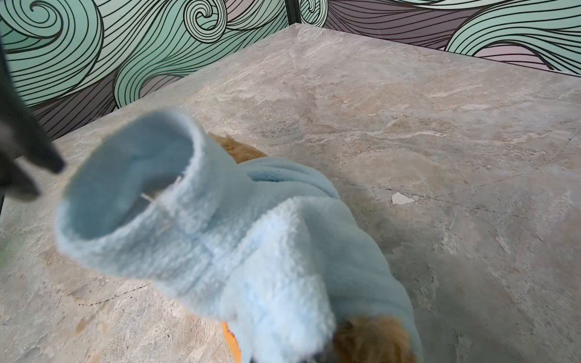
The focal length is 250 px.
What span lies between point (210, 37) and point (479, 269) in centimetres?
69.8

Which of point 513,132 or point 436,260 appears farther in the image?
point 513,132

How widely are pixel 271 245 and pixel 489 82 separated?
431 mm

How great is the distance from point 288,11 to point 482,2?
0.50 metres

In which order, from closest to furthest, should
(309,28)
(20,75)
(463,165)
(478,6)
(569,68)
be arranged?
1. (463,165)
2. (569,68)
3. (478,6)
4. (20,75)
5. (309,28)

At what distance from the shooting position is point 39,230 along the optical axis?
33.5cm

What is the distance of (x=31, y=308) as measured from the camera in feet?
0.86

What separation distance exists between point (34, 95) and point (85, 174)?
63.4 centimetres

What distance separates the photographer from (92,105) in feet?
1.80

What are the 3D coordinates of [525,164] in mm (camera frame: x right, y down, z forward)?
(242, -17, 253)

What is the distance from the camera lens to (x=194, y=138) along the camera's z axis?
73mm

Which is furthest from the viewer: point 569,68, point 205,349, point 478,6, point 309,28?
point 309,28

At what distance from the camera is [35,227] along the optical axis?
341 mm

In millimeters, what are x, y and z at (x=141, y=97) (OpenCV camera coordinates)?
(-364, -194, 598)

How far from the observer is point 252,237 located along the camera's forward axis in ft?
0.24

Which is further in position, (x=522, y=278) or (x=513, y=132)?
(x=513, y=132)

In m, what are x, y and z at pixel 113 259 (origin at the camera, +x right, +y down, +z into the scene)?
(-0.044, 0.018, 0.064)

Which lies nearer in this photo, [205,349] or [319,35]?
[205,349]

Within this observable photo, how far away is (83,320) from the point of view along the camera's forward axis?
9.52 inches

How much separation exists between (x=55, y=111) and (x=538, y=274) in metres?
0.79

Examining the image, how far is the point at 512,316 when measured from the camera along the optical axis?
0.18 meters

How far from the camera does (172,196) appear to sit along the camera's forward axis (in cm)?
6.5

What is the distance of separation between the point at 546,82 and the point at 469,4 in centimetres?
18.0
